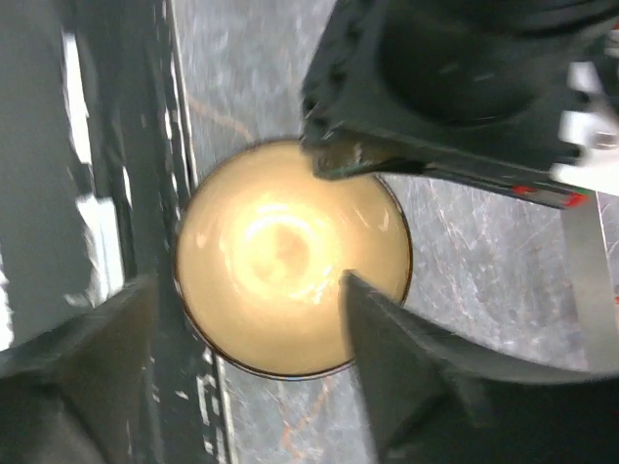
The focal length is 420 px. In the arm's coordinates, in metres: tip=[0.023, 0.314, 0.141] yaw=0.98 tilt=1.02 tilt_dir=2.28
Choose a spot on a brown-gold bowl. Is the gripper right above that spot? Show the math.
Brown-gold bowl: pixel (281, 229)
Where the gripper would land: (187, 278)
Error right in the picture ~ 0.070 m
Error up in the picture ~ 0.031 m
Picture right, in the arm's axes = (cos(yaw), sin(yaw)) = (cos(0.98), sin(0.98)) = (0.557, 0.830)
Picture up, in the arm's axes = (-sin(yaw), cos(yaw)) = (-0.830, 0.557)
Move = error right * picture right + error up * picture up = 0.070 * (0.557, 0.830) + 0.031 * (-0.830, 0.557) = (0.013, 0.075) m
Goal = tip + move = (0.023, 0.314) + (0.013, 0.075) = (0.036, 0.389) m
Length of the move = sqrt(0.013**2 + 0.075**2) = 0.076 m
Lined up (within 0.02 m)? 0.076 >= 0.02, so no
